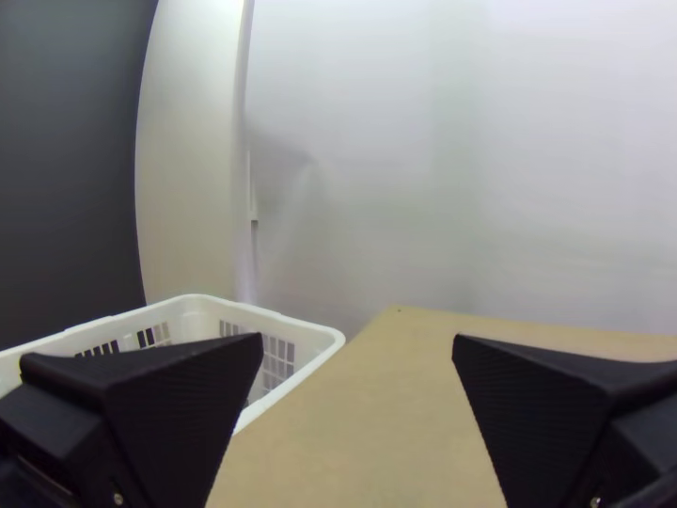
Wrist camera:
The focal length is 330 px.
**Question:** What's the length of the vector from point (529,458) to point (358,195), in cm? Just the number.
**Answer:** 62.8

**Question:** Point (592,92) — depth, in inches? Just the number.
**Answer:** 16.2

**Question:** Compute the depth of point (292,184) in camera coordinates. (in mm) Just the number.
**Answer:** 724

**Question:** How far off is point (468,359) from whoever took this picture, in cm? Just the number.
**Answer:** 9.3

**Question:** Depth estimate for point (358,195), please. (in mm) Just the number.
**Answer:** 661

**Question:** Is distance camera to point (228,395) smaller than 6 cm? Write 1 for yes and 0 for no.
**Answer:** 0

